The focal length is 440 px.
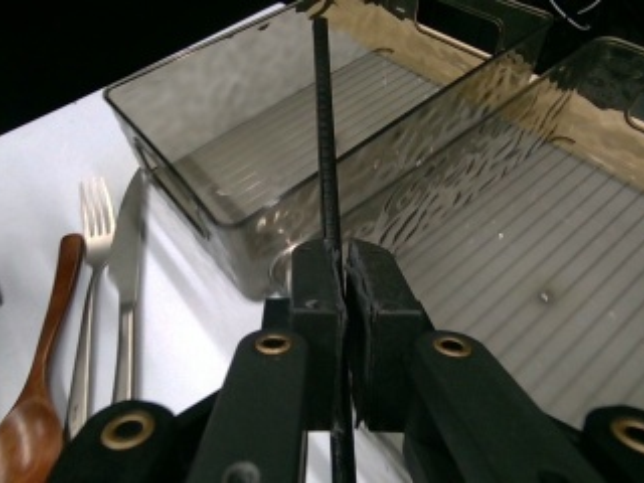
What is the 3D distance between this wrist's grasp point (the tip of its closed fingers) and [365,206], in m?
0.100

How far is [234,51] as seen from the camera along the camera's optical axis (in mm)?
320

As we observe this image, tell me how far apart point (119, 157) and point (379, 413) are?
1.113ft

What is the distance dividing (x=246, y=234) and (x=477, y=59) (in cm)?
25.5

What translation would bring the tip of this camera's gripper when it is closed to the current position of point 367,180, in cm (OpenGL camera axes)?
(2.4, 4.1, -13.6)

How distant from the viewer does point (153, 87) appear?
11.56 inches

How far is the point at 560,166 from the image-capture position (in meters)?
0.314

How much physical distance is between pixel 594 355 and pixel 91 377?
27.0 cm

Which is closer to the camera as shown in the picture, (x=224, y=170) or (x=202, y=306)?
(x=202, y=306)

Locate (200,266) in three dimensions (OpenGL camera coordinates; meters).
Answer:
(-0.080, -0.016, -0.280)

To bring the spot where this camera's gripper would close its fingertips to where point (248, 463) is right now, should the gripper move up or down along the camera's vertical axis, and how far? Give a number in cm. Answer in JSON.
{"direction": "down", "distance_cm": 1.7}

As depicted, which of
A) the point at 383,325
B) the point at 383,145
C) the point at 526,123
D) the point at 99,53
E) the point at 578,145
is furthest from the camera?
the point at 99,53

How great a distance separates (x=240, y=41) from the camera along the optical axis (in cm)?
31.8

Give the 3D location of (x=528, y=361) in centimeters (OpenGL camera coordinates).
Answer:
(10.6, -6.2, -23.3)

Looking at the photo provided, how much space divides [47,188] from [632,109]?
417mm

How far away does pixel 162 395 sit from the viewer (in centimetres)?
23.1

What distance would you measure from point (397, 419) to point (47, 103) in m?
0.583

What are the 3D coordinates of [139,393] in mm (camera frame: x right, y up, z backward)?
(-100, -83, -232)

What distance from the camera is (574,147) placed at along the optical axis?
32.0 cm

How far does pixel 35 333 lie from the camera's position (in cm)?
25.7

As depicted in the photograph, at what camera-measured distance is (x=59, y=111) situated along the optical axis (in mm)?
393

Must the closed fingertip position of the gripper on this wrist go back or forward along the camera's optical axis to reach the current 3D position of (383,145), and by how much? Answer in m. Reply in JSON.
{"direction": "forward", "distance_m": 0.127}

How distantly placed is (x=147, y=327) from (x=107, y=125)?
21.3 cm

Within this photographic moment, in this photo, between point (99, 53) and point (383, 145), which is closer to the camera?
point (383, 145)

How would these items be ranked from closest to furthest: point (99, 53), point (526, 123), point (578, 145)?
point (526, 123) < point (578, 145) < point (99, 53)

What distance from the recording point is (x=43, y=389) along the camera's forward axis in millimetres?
224
